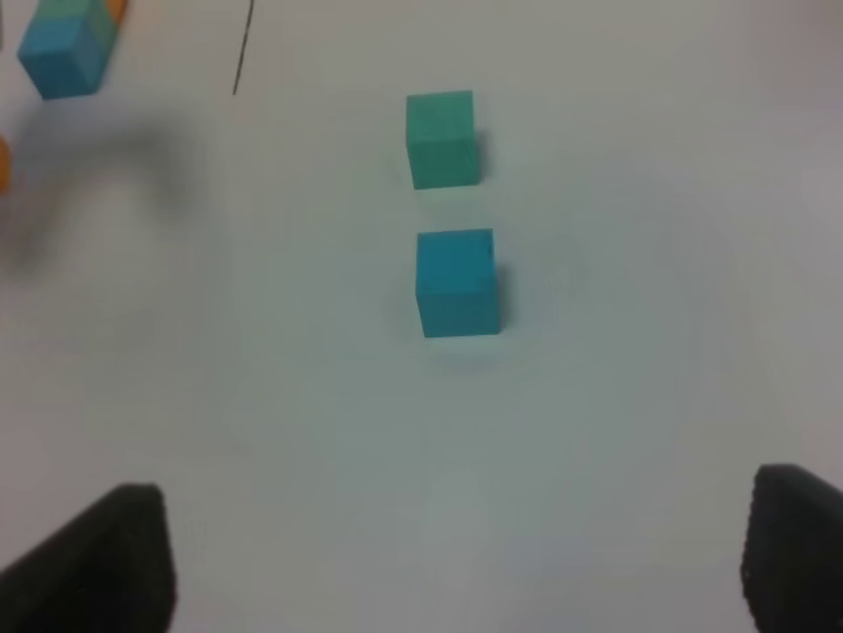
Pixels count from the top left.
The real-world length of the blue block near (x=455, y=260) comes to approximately 2 inches.
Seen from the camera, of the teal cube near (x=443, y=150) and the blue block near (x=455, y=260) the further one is the teal cube.
